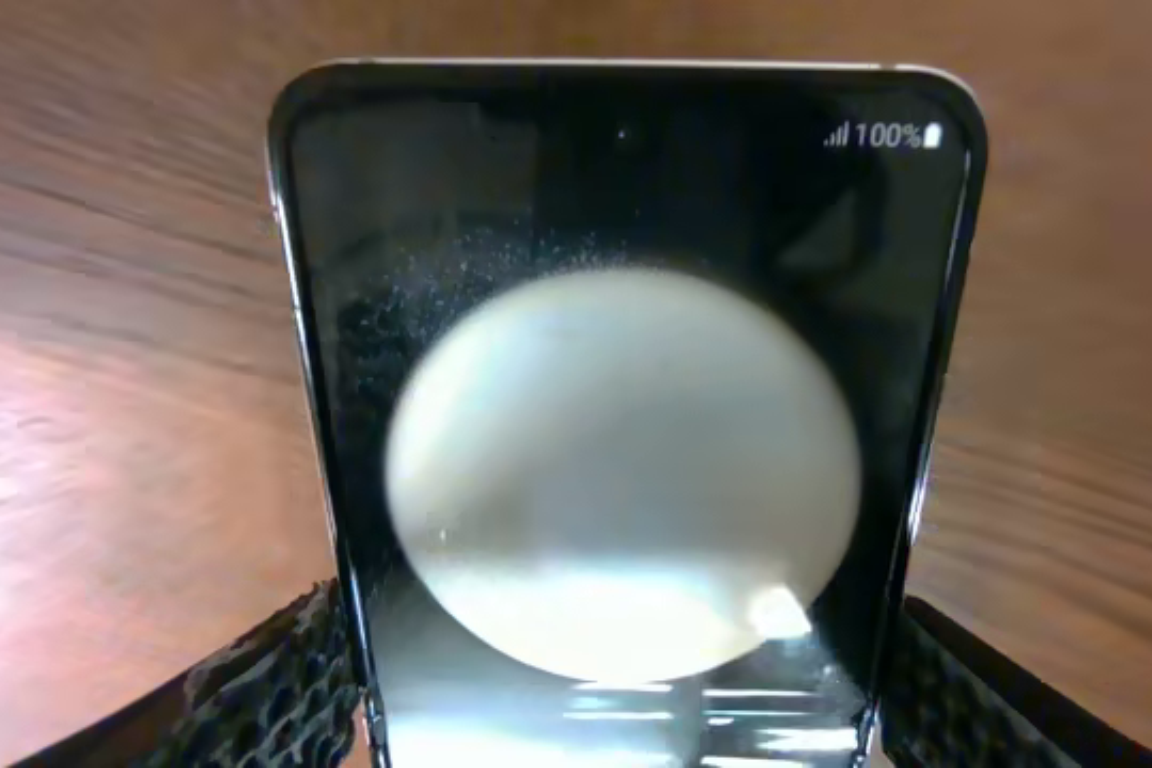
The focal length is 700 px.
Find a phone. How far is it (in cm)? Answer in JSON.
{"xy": [762, 182], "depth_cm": 6.9}
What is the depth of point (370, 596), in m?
0.087
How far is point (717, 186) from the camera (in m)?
0.069
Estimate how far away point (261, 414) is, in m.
0.130
